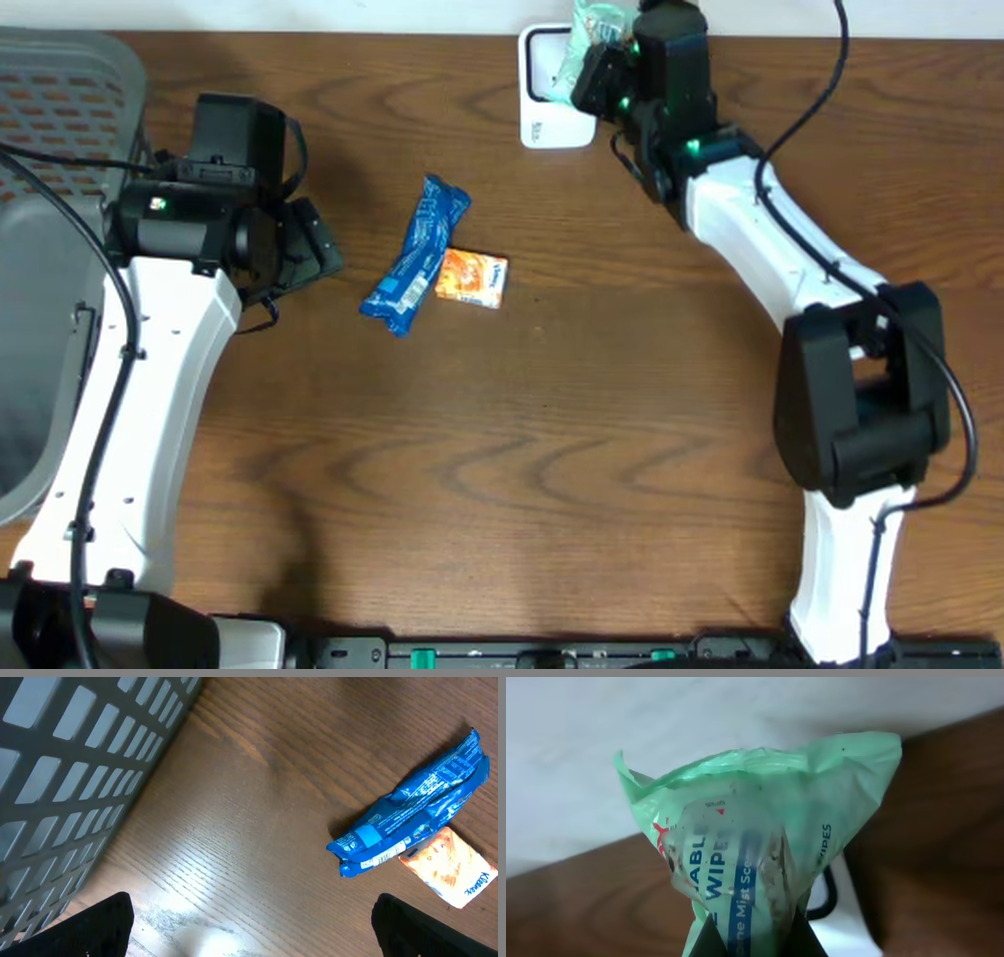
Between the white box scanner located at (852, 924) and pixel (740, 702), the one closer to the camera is the white box scanner located at (852, 924).
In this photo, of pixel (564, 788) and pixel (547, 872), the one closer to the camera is pixel (564, 788).
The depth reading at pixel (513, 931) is 0.46 m.
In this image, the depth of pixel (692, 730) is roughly 0.24 m.
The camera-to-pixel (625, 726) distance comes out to 0.23 m.
